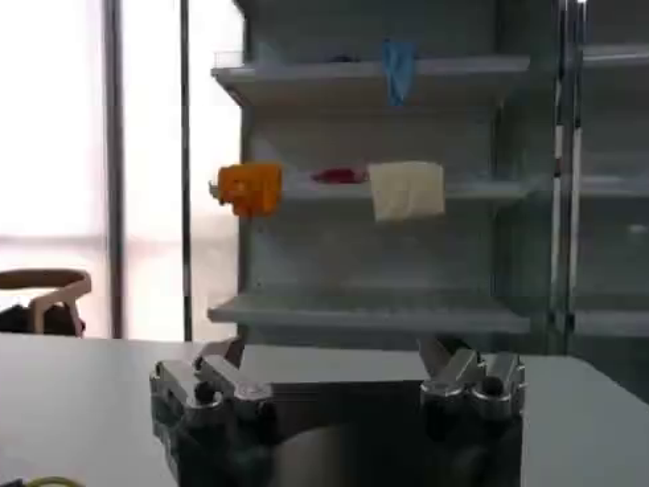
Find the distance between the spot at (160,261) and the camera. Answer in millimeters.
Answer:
It's about 1942 millimeters away.
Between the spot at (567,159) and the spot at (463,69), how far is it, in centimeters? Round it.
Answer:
Just about 38 centimeters.
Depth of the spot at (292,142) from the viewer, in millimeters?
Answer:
Somewhere near 1624 millimeters.
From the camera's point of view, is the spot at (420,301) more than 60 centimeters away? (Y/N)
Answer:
Y
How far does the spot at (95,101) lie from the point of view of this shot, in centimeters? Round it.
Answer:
198 centimeters.
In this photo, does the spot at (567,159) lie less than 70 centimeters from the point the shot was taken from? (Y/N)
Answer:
N
